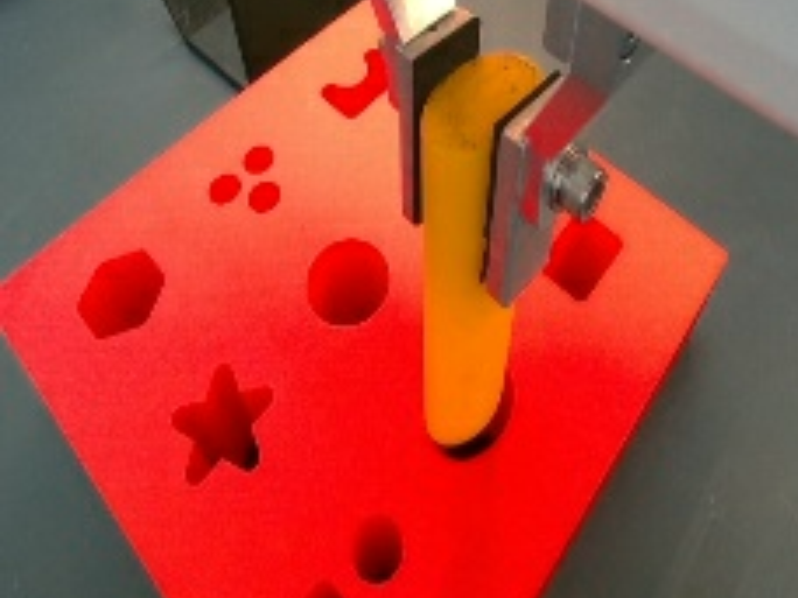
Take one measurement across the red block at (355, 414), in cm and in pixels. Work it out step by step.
Real size ≈ 23.1 cm
Endpoints: (72, 231), (562, 549)
Apparent size = √((562 − 72)² + (549 − 231)²) = 584 px
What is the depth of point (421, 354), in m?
0.217
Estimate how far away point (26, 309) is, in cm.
22.5
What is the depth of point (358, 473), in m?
0.195
